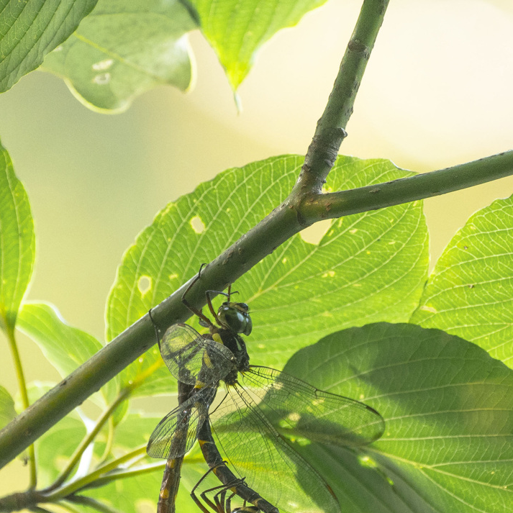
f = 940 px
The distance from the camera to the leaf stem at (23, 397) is 27 centimeters.
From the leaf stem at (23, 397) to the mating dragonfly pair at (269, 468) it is 7 centimeters.
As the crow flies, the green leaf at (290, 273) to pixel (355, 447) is 5 centimeters.
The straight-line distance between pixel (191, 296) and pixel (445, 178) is 6 centimeters.
